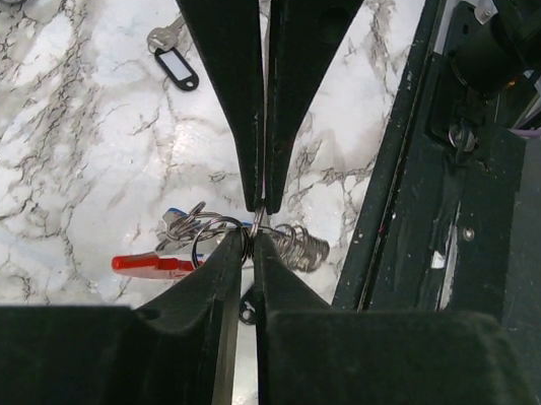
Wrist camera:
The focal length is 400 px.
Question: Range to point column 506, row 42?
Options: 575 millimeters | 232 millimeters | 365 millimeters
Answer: 365 millimeters

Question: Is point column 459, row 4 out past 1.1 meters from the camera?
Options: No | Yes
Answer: No

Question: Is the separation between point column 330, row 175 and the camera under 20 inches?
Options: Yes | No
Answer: Yes

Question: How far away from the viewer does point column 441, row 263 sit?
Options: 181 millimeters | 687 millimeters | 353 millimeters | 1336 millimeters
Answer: 353 millimeters

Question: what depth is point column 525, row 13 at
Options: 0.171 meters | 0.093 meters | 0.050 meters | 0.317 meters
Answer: 0.317 meters

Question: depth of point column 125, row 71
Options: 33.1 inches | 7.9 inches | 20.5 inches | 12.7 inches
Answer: 12.7 inches

